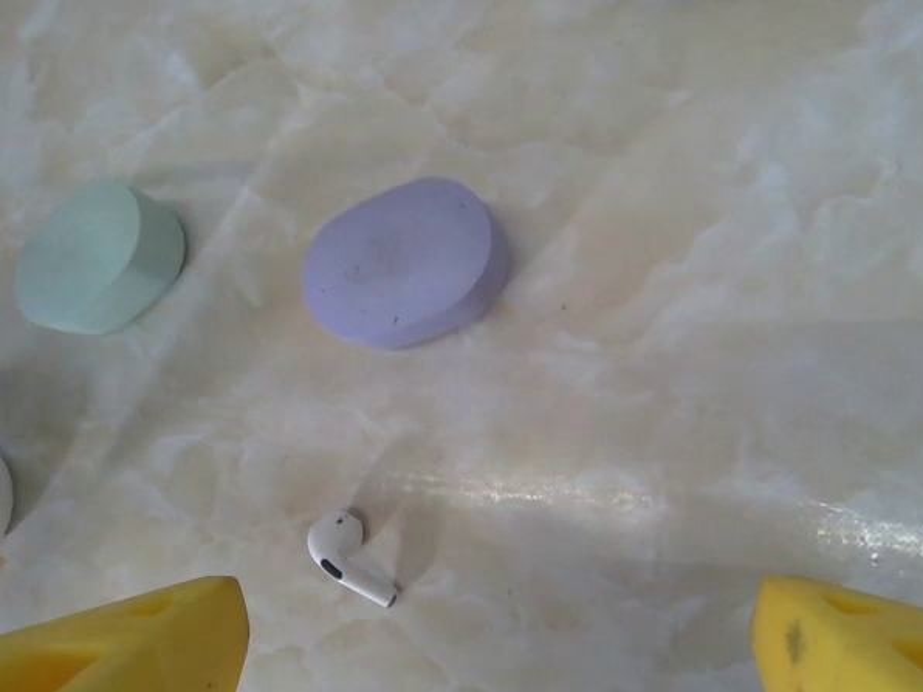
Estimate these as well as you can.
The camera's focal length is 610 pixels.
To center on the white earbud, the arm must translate left.
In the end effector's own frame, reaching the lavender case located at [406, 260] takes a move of 2.4cm to the left, 2.9cm up and 9.3cm forward.
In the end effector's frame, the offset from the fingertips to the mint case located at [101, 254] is 13.1cm to the left, 2.2cm up and 13.0cm forward.
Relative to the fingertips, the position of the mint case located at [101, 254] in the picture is higher.
